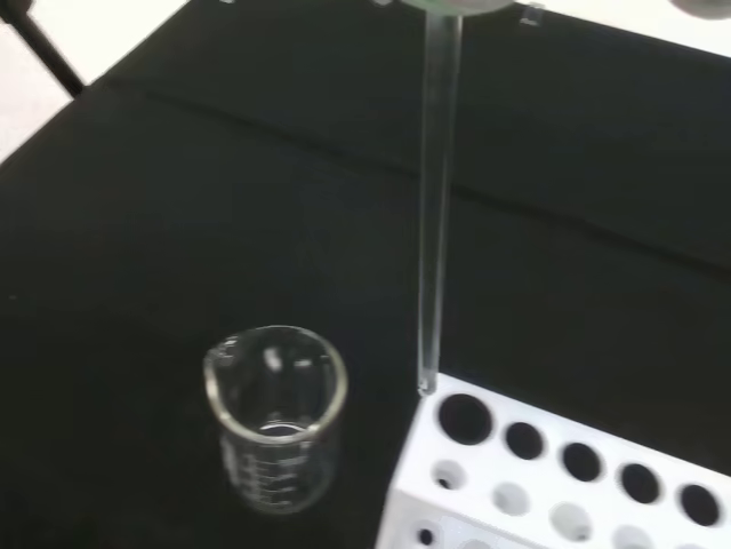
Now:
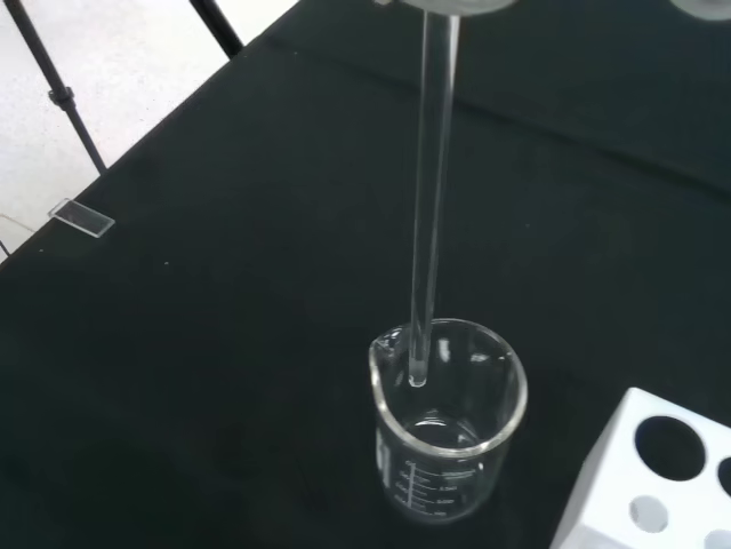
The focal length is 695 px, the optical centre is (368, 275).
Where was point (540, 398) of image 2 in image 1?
[373, 394]
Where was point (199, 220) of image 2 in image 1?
[44, 255]
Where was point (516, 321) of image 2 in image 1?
[352, 329]
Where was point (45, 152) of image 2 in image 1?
out of view
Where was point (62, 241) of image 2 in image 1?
out of view
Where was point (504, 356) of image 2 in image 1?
[324, 354]
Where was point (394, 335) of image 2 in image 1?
[230, 343]
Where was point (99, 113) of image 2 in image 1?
out of view
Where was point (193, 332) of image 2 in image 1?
[41, 363]
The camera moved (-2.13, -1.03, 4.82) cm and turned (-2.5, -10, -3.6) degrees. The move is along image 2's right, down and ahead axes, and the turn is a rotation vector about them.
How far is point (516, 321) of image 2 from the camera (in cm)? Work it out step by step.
Same point in image 1: (352, 329)
Lens distortion: small
Corrected for the turn = (352, 329) rotated by (2.5, 10, 3.6) degrees = (471, 302)
Shift in x = 471 - 516 = -45 px
Pixels from centre = 471 - 368 = 103 px
Depth = (focal length * move right - pixels from centre * move ahead) / shift = (695 * (-2.13) - 103 * 4.82) / (-45) = (-1480.35 - 496.46) / (-45) = -1976.81 / (-45) = 43.9 cm
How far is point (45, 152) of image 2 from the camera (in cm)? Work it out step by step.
Same point in image 1: out of view, so can't triangulate
Depth ~ 176.4 cm
